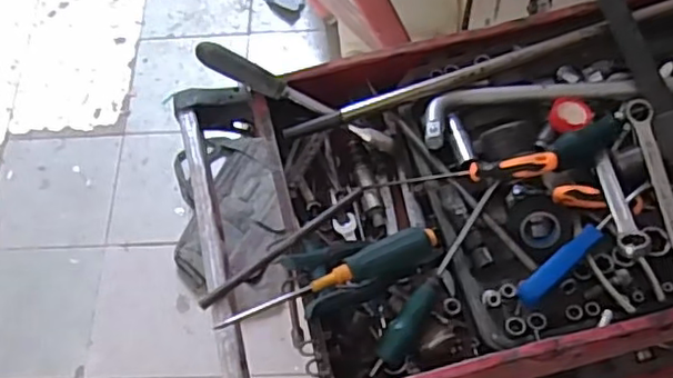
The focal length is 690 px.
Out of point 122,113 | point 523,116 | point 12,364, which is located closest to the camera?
point 523,116

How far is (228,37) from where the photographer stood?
6.147 ft

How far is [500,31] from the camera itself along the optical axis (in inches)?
31.82

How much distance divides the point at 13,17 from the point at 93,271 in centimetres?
84.5

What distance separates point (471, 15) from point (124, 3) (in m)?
0.976

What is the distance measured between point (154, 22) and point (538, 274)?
1521 mm

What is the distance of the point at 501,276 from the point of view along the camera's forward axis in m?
0.687

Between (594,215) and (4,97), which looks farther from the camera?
(4,97)

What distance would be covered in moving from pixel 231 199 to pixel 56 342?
497 millimetres

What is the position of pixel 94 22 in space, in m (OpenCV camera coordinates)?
(-0.666, -0.458, 1.916)

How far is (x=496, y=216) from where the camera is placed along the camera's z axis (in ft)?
2.357

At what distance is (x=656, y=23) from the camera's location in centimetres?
81.4

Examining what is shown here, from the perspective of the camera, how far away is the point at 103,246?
1619mm

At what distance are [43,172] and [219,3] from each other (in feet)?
2.147

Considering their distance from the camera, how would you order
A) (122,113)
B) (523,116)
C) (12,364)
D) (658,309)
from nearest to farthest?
(658,309) → (523,116) → (12,364) → (122,113)

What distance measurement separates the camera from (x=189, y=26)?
6.228ft

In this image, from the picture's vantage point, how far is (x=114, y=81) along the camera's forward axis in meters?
1.819

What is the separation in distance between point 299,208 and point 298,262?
5.22 inches

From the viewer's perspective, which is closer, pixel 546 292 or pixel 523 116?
pixel 546 292

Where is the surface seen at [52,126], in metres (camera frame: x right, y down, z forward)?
(-0.726, -0.160, 1.777)

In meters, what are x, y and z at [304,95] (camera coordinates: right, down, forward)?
(-0.035, -0.105, 0.774)

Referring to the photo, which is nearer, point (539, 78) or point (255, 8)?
point (539, 78)

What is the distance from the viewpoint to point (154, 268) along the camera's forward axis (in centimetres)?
157.8
